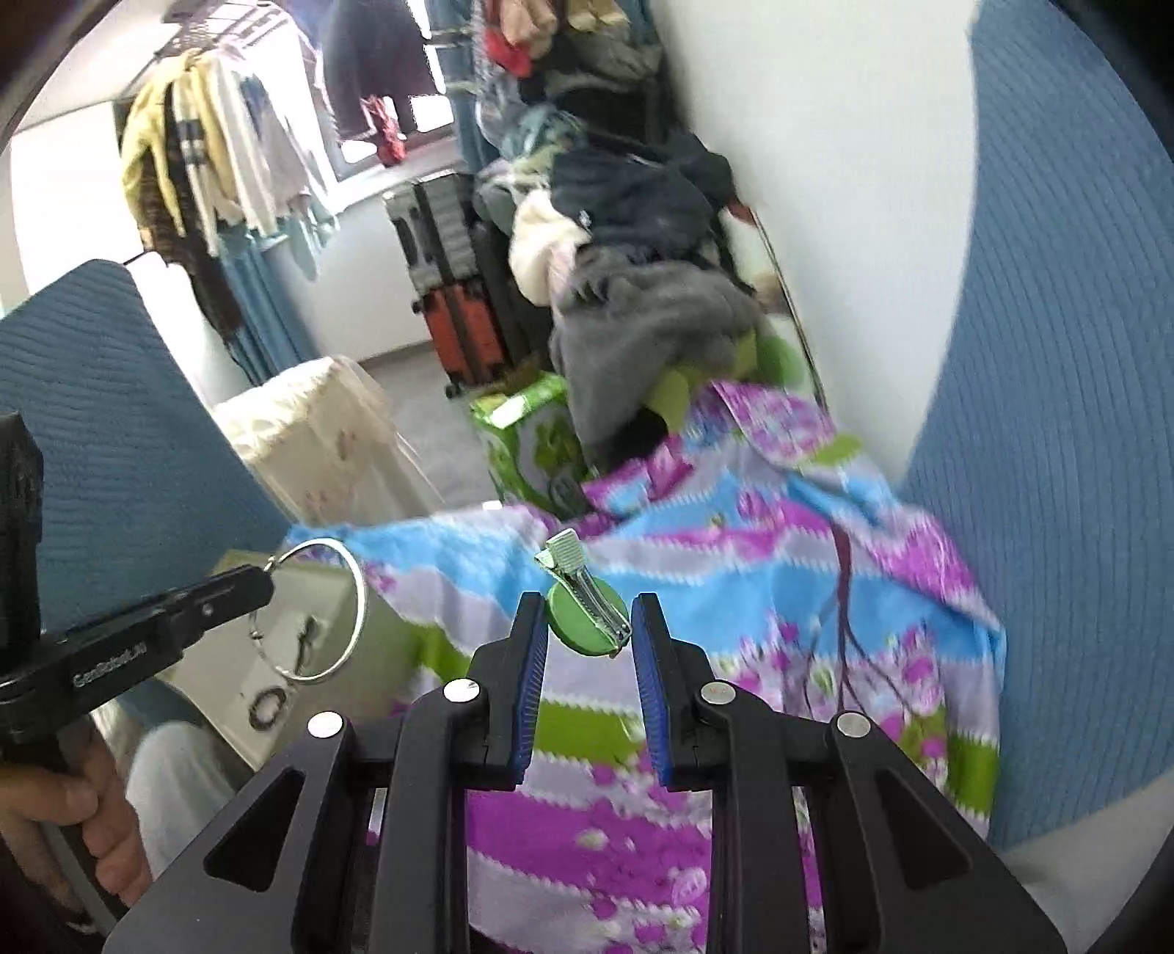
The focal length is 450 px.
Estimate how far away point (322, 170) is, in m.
1.263
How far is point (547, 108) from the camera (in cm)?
97.3
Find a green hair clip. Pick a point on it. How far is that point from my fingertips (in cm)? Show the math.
Where the fingertips would meet: pixel (586, 614), depth ≈ 12.9 cm
Green hair clip: pixel (588, 615), depth ≈ 12.3 cm
Ahead = object depth − fingertip depth = 12.3 − 12.9 = -0.6 cm
Right of the fingertips ≈ 0.0 cm
Down from the fingertips ≈ -0.2 cm
Distance = √(ahead² + right² + down²) = √((-0.6)² + 0.0² + (-0.2)²) = 0.6 cm
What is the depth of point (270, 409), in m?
0.602
